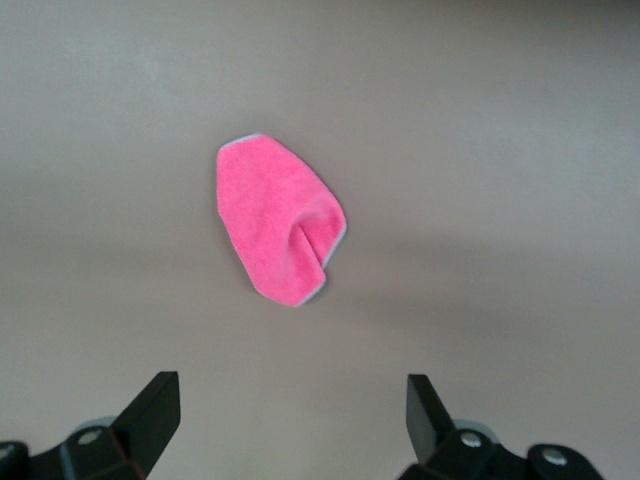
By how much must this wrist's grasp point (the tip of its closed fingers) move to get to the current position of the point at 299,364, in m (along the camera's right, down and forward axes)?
(-0.023, 0.119, 0.399)

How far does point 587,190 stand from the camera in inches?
20.19

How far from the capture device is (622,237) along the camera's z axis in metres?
0.528

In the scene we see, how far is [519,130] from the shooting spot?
1.621ft

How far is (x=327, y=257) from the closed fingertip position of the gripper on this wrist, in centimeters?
36.4

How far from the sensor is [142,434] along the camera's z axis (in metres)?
0.119

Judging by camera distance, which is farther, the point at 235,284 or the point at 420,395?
the point at 235,284

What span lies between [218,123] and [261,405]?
0.407 m

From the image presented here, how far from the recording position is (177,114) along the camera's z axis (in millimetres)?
484

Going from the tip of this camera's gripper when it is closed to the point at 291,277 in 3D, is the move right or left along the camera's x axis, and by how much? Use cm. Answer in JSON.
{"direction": "left", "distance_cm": 3.1}

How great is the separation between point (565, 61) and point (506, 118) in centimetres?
9.6

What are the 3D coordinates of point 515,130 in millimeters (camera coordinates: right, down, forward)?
(248, -143, 494)

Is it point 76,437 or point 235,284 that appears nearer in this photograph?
point 76,437

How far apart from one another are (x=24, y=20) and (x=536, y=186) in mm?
667

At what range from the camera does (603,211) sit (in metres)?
0.519

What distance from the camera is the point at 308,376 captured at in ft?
1.861

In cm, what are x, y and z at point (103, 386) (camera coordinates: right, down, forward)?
(-32.4, 21.5, 56.7)

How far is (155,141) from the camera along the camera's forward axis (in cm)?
49.0

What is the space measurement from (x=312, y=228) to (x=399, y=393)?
282mm

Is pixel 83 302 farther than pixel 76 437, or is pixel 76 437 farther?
pixel 83 302

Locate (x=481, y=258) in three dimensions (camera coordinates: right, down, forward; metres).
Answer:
(0.219, 0.023, 0.531)

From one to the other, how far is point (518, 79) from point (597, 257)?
0.269m

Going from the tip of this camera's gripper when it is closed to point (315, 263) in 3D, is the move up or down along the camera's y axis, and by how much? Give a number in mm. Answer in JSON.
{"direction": "up", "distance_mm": 31}

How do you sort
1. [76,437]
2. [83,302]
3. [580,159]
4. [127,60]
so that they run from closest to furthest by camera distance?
[76,437] < [127,60] < [580,159] < [83,302]

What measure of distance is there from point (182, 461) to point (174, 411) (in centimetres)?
55.6

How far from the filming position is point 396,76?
47.7 centimetres

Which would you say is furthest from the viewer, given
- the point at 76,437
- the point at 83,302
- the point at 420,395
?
the point at 83,302
